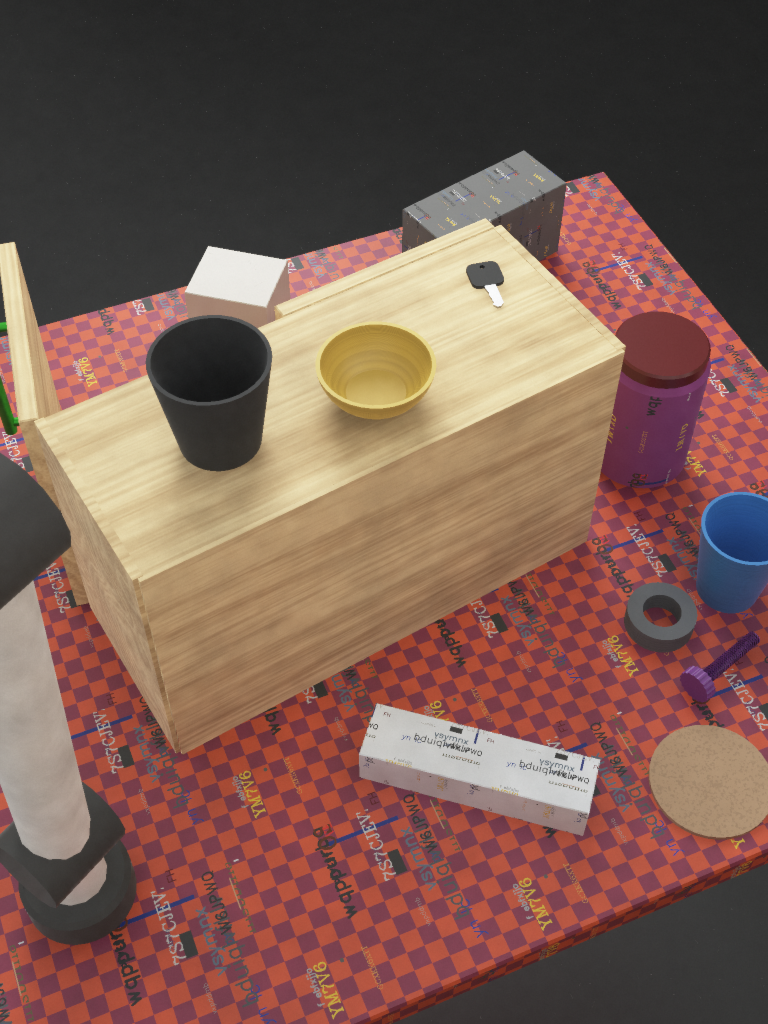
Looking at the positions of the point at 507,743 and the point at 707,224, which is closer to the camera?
the point at 507,743

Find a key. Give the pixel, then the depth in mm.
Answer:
[487, 279], 1039 mm

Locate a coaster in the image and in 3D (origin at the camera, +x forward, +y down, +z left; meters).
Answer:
(710, 782), at (1.033, 0.208, -0.251)

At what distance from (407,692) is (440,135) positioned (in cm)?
218.3

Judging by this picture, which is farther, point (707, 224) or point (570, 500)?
point (707, 224)

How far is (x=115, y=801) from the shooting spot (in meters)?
1.03

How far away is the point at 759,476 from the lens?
1226 millimetres

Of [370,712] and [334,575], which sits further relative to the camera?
[370,712]

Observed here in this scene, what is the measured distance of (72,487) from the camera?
924mm

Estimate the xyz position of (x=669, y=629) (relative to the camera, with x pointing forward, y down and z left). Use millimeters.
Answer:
(1101, 96, -234)

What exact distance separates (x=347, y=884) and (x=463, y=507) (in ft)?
0.96

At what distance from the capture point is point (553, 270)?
139.7 cm

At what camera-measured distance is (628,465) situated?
119.0 centimetres

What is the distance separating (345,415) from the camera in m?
0.96

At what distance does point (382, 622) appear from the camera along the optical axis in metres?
1.08

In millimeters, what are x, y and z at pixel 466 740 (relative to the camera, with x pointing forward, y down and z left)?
(1016, 173, -62)

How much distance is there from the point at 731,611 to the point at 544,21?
2.53 metres

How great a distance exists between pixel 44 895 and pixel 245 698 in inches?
8.76

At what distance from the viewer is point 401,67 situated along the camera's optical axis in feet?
10.46
